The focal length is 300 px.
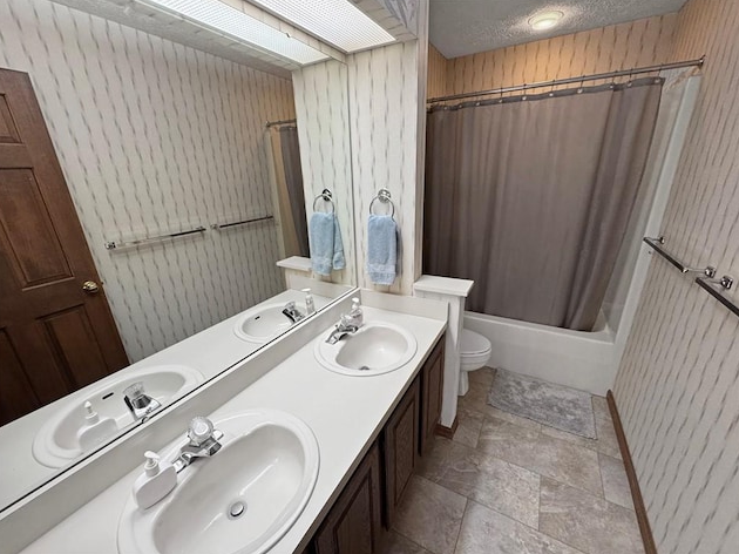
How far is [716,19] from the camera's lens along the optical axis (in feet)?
4.68

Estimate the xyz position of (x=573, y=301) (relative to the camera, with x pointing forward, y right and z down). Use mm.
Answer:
(2131, 1425, 170)

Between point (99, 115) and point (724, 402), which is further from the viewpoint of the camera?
point (724, 402)

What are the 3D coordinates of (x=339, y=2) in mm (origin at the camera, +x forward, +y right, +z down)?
(1066, -104, -953)

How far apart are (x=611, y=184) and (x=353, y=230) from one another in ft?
5.19

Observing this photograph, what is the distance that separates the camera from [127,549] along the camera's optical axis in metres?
0.60

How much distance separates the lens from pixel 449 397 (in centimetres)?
175

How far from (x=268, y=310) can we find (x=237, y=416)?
41 cm

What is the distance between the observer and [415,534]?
1.35m

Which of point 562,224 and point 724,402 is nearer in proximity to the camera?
point 724,402

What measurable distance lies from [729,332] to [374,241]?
1.29 m

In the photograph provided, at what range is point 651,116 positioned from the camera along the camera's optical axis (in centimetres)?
165

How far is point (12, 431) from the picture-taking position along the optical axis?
2.06 feet

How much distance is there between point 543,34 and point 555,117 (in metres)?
0.93

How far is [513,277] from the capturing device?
2271mm

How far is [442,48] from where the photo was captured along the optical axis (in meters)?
2.47

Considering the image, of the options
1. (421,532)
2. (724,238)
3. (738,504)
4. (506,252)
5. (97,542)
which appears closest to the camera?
(97,542)

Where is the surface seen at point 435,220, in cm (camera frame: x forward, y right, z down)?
(240, 52, -45)

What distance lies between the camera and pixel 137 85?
0.75 meters

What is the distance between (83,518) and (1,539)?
0.12m

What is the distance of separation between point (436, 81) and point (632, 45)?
4.47 ft

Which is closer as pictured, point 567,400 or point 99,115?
point 99,115

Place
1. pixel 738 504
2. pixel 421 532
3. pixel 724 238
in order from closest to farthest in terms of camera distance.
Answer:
pixel 738 504
pixel 724 238
pixel 421 532
